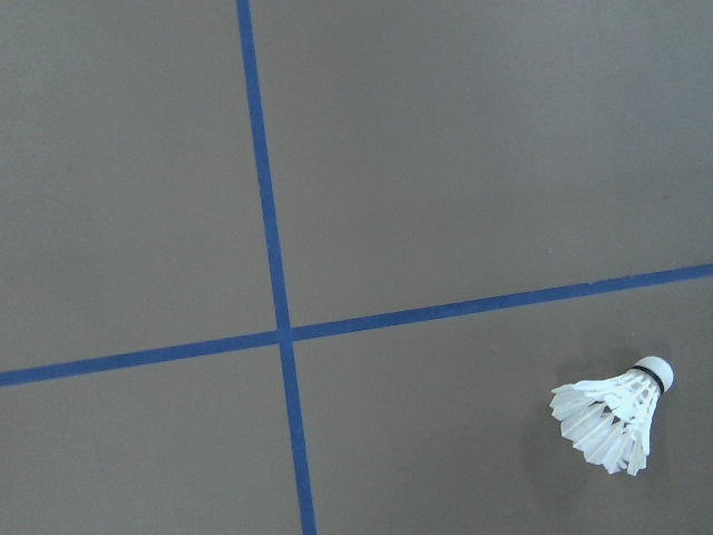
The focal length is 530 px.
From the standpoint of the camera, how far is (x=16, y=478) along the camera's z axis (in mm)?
366

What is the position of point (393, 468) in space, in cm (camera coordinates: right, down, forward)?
(2.8, 14.1, 38.7)

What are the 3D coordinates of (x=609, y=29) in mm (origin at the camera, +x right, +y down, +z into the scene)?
(215, -210, 444)

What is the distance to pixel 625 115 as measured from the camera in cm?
43.7

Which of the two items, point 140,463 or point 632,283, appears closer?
point 140,463

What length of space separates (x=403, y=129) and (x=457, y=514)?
0.297 m

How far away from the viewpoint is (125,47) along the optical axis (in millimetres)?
411

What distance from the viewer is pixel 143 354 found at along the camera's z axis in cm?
38.3

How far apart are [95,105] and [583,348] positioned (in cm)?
42.2

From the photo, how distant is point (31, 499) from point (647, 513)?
0.450 meters

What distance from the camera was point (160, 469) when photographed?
1.226 feet

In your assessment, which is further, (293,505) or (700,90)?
(700,90)

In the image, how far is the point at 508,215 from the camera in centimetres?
41.8

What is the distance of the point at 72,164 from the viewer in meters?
0.397

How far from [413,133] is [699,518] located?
372 mm

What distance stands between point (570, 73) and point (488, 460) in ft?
1.054

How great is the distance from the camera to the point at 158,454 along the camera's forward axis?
37.5 centimetres

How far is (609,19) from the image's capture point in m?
0.445

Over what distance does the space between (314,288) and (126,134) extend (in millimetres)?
187

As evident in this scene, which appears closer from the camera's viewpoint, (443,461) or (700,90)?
(443,461)

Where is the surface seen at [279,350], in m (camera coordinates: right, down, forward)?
(-0.058, 0.055, 0.391)
